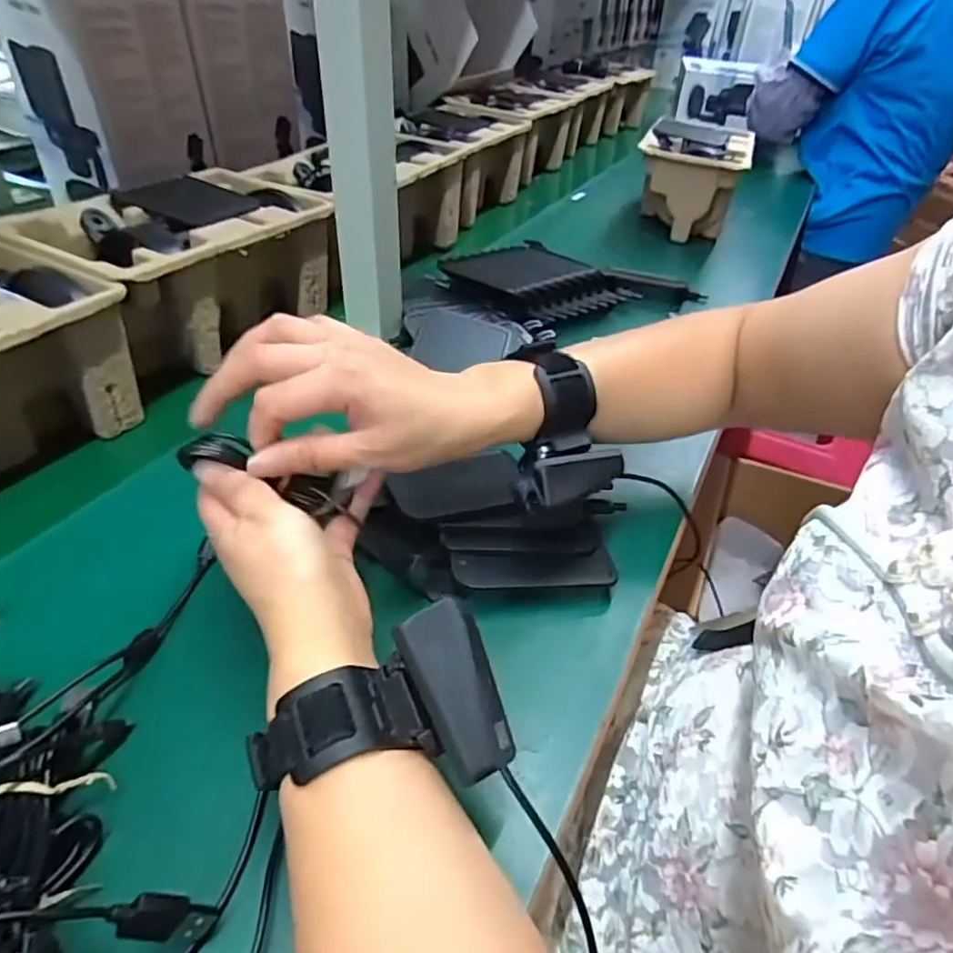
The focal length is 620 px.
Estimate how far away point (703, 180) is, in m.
0.813
